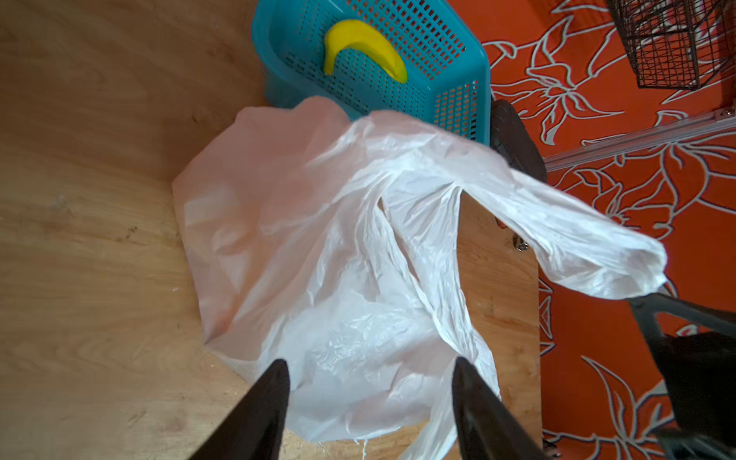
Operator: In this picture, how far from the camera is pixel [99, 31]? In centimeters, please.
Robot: Roughly 23 cm from the viewpoint.
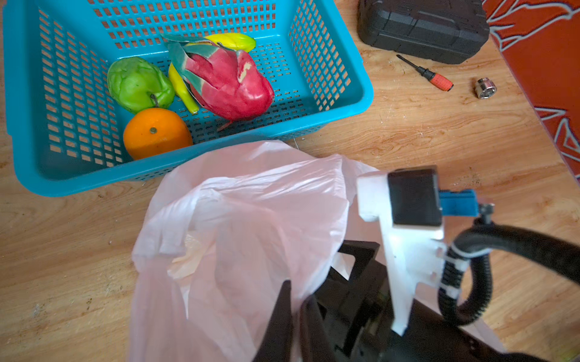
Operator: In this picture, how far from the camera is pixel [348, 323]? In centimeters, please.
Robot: Roughly 11 cm from the viewpoint.
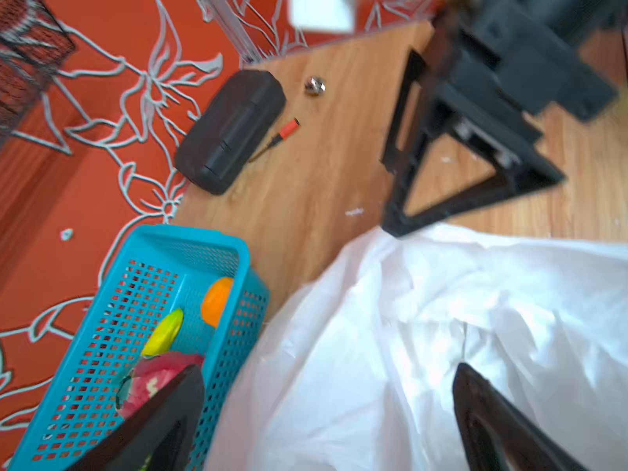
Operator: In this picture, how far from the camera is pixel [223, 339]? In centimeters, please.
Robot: Roughly 28 cm from the viewpoint.
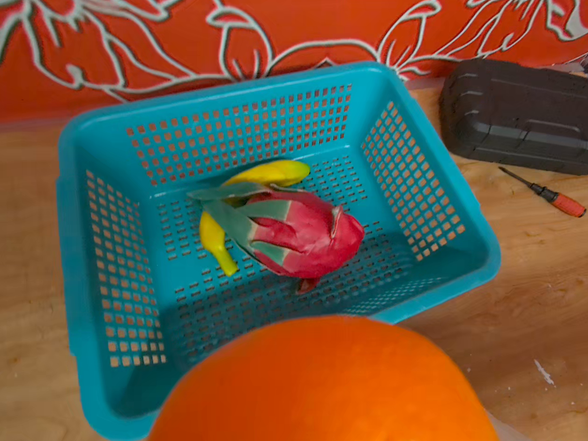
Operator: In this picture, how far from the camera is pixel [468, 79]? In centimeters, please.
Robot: Roughly 43 cm from the viewpoint.
